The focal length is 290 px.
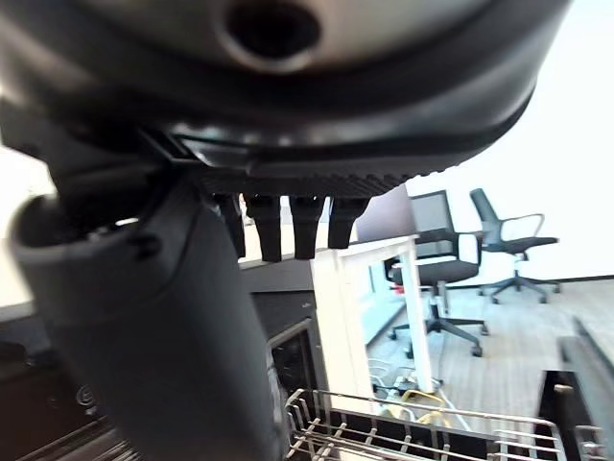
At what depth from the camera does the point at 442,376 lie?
1473 millimetres

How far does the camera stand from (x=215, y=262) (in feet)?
0.212

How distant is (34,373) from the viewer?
190 millimetres

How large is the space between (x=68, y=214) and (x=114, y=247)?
14 millimetres

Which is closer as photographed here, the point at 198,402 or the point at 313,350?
the point at 198,402

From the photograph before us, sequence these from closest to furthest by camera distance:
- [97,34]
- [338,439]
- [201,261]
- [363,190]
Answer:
[97,34] → [201,261] → [363,190] → [338,439]

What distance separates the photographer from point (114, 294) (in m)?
0.051

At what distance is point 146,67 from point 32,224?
0.035m

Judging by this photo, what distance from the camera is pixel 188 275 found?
0.058 metres

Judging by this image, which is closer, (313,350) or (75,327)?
(75,327)

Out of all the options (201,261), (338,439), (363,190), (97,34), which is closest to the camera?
(97,34)

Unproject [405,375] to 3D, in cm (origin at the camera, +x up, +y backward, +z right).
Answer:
(-71.6, -154.9, 53.1)

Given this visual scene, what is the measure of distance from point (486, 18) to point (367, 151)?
0.088ft

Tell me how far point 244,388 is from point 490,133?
3.12 inches

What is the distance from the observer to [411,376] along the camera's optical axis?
1.524 m

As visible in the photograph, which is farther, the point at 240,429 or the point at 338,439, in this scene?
the point at 338,439

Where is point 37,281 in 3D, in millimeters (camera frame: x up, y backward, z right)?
(-7, -50, -47)

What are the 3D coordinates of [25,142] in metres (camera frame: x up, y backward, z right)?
(0.017, -0.049, -0.048)

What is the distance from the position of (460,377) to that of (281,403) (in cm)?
168.8

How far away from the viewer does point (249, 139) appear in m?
0.056

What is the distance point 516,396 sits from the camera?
1248mm

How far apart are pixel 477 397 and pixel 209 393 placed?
1592 millimetres

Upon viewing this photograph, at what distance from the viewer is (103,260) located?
49 mm
